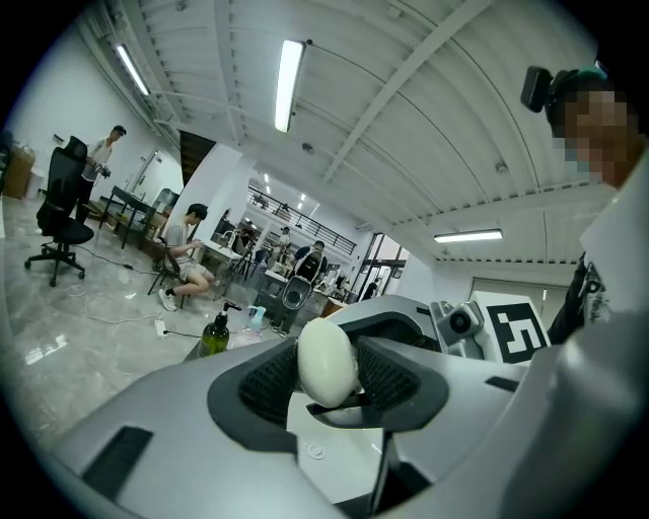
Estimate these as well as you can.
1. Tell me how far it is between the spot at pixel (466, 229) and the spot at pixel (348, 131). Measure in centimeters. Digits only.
255.6
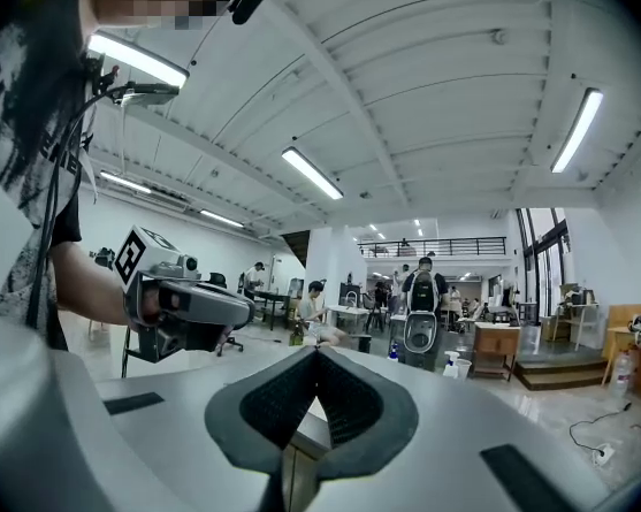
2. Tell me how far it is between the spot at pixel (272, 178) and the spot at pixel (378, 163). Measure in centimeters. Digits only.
180.1
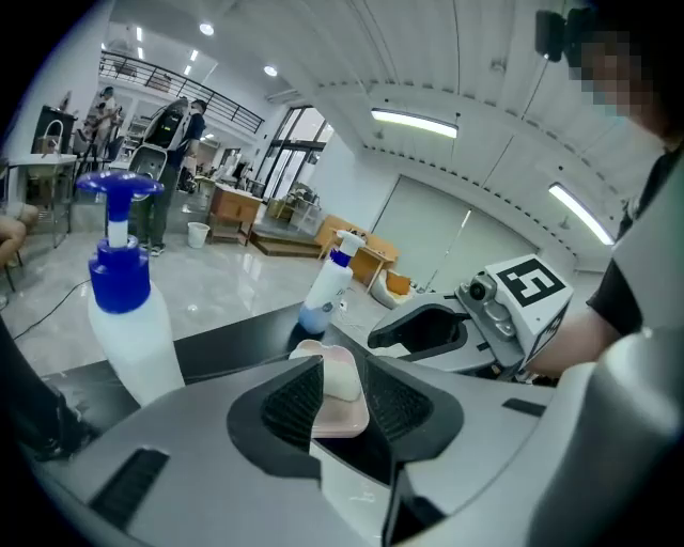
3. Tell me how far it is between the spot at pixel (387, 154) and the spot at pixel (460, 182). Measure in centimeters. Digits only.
176.2
